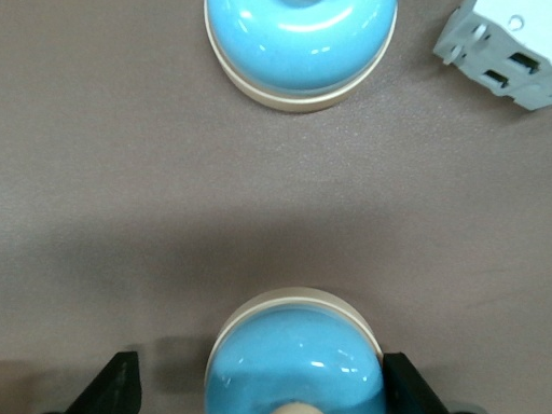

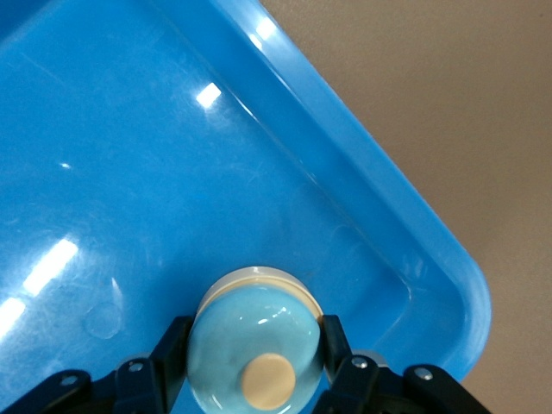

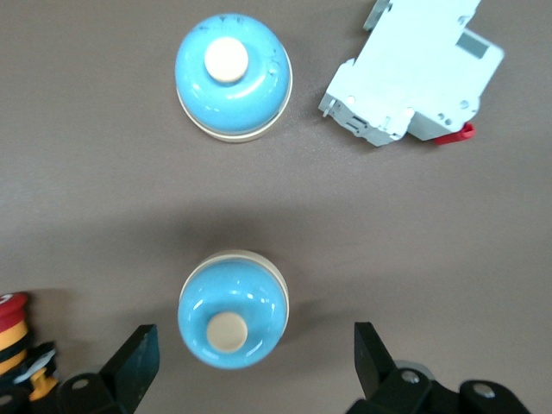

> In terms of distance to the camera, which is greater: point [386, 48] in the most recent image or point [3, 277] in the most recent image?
point [3, 277] in the most recent image
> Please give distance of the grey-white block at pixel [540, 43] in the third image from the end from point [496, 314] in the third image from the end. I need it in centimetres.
~9.3 centimeters
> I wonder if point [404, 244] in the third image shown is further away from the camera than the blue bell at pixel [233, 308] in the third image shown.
Yes.
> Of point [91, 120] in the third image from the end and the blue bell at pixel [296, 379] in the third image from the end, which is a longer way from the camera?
Point [91, 120] in the third image from the end is further away.
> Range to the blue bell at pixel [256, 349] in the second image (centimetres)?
Around 13.0 centimeters.
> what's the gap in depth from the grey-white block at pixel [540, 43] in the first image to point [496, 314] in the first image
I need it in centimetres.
Estimated 3.9 centimeters.
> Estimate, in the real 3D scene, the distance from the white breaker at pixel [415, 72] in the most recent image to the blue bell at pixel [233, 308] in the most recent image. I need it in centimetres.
Just about 14.4 centimeters.
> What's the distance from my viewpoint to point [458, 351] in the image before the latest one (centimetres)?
Close to 15.2 centimeters.
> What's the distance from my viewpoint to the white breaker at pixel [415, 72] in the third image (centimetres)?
Roughly 15.6 centimeters from the viewpoint.
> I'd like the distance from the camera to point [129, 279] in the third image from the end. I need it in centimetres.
15.3 centimeters or so.
